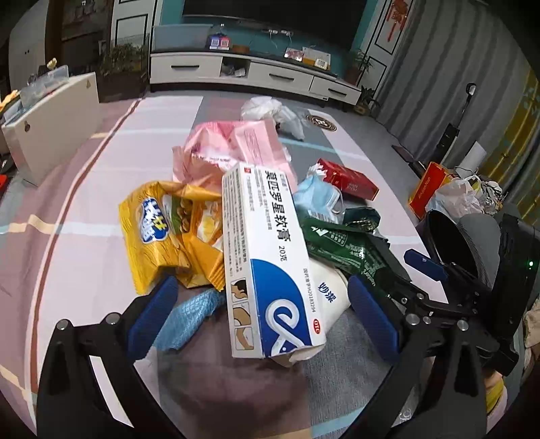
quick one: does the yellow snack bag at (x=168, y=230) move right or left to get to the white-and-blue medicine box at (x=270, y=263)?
right
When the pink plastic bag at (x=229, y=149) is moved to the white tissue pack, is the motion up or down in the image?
down
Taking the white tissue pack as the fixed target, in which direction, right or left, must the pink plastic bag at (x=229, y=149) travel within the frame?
right
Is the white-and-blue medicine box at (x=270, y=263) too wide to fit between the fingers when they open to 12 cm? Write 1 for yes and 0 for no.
0
